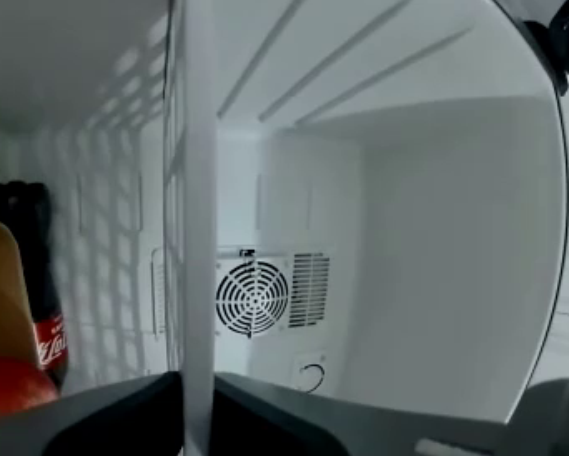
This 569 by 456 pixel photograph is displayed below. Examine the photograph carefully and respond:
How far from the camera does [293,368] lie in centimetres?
28.8

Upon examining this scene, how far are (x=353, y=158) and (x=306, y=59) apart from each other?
15.9 cm

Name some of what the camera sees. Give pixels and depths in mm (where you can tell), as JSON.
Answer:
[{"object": "dark cola bottle", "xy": [35, 262], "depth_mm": 125}, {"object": "shelf", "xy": [192, 162]}]

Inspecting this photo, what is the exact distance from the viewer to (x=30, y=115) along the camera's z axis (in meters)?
0.120

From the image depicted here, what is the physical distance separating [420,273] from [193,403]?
0.802 ft

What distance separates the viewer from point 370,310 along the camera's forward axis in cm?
29.4

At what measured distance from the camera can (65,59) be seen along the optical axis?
3.83 inches

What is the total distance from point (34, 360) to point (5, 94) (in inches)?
7.84

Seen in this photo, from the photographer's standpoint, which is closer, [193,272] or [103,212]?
[193,272]

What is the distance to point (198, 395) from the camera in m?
0.073

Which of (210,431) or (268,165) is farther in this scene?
(268,165)

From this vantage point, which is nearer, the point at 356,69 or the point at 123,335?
the point at 356,69

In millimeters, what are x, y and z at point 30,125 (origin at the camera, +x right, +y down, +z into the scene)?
(-199, -96, 132)

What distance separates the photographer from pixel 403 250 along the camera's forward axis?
269 mm

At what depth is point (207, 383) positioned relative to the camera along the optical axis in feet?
0.244

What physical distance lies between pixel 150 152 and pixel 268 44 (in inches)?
5.24

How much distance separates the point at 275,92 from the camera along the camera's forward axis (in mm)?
175

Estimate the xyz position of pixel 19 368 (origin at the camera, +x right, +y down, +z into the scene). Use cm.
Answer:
(-14.0, 8.0, 7.3)
